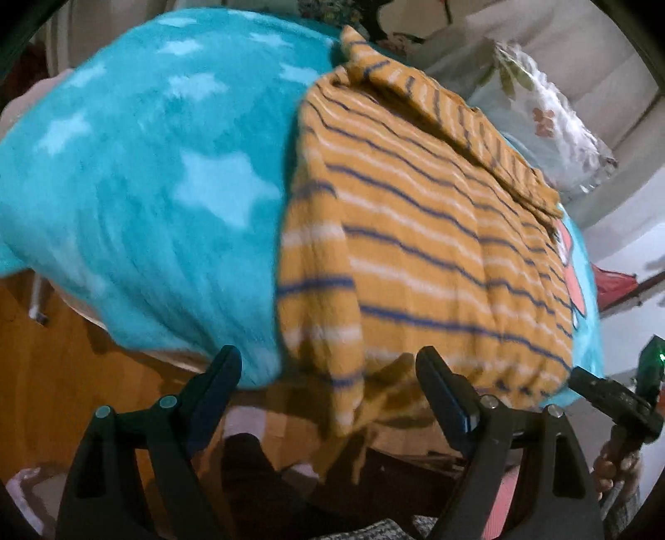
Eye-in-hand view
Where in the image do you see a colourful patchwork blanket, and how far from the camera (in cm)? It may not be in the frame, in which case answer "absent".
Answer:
absent
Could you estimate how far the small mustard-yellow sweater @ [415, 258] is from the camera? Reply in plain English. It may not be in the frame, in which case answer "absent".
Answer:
The small mustard-yellow sweater @ [415, 258] lies at roughly 14.0 cm from the camera.
